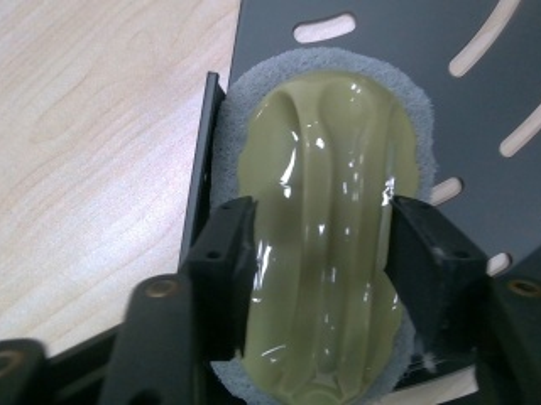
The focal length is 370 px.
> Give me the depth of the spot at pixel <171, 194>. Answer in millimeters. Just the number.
155
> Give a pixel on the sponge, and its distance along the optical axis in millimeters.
<323, 228>, 91 millimeters
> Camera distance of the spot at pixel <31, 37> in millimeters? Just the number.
149
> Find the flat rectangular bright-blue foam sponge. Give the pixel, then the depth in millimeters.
not in frame
